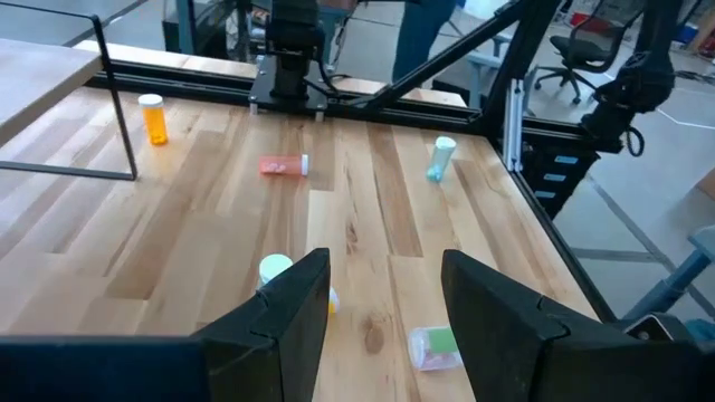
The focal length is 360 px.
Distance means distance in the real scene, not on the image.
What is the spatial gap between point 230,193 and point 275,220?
7.0 centimetres

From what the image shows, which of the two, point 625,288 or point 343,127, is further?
point 625,288

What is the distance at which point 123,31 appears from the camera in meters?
2.753

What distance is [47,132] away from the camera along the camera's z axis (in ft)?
1.525

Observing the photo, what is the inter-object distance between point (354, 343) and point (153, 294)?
0.185 metres

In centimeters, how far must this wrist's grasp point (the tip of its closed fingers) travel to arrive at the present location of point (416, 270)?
29.6

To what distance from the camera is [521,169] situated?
71.7cm

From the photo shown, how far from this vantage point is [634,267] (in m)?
1.837

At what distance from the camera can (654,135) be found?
10.761ft

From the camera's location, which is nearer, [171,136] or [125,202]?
[125,202]

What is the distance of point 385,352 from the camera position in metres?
0.319

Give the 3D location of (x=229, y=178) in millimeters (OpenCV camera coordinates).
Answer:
(-165, -33, 459)

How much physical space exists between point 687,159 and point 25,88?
13.328 feet

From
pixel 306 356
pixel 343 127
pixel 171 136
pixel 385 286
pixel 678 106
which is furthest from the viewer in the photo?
pixel 678 106

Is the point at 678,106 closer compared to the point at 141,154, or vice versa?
the point at 141,154

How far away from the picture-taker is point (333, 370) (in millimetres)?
299

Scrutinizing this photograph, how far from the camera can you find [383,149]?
58.0 cm

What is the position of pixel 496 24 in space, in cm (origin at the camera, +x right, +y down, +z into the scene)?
(20.8, -27.4, 54.6)

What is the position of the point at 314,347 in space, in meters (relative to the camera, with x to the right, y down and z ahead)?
(-0.010, 0.033, 0.083)

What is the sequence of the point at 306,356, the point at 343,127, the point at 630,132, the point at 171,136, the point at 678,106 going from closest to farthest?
the point at 306,356 → the point at 171,136 → the point at 343,127 → the point at 630,132 → the point at 678,106

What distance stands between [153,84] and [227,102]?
11.5cm

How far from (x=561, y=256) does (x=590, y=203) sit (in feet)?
6.987

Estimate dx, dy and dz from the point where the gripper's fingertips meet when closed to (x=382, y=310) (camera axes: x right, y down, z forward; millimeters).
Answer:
(12, 85, 241)

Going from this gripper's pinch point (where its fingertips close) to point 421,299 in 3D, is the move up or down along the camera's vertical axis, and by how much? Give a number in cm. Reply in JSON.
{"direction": "down", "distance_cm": 7.9}

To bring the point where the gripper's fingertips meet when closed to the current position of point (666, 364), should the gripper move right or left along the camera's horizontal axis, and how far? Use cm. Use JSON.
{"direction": "right", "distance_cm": 2.3}

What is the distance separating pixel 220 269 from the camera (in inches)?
13.93

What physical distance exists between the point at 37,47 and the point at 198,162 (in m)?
0.191
